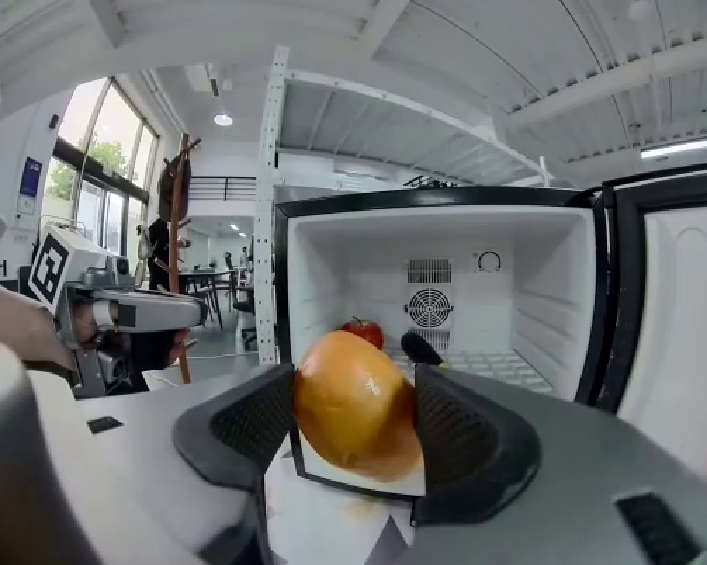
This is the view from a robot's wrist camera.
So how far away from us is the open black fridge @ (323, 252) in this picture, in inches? 13.6 inches
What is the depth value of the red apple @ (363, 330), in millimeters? 352 millimeters
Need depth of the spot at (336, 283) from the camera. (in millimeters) 409 millimeters
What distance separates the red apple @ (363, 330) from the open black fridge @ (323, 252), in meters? 0.146 meters
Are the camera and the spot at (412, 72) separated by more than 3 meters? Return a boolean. false
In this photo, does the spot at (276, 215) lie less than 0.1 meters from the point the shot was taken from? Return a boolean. false
